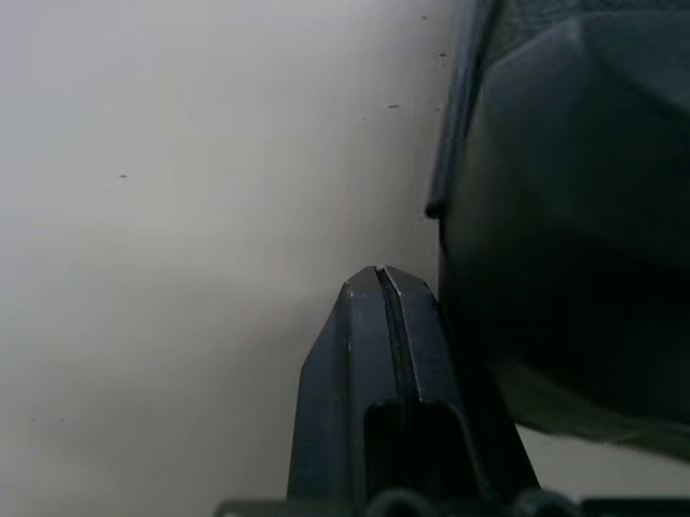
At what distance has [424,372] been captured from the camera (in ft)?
0.201

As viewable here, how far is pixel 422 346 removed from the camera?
65mm

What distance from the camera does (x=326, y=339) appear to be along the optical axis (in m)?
0.069

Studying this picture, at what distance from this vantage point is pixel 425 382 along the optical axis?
0.197 feet

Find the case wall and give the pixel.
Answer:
(562, 217)

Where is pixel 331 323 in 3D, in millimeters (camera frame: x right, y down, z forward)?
(-2, 11, 72)

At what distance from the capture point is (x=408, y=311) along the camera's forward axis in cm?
7.1

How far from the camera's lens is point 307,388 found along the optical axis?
64 millimetres

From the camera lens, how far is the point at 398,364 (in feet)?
0.203

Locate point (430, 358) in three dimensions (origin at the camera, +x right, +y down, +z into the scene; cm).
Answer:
(1.3, 1.5, 6.3)

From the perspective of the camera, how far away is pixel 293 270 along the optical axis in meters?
0.107
